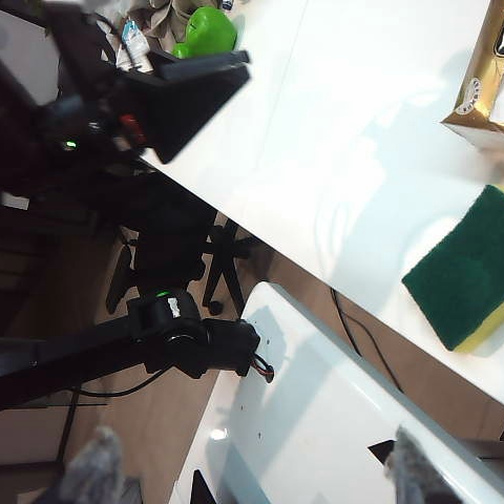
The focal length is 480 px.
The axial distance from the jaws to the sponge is 21.0 centimeters.
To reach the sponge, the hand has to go right.
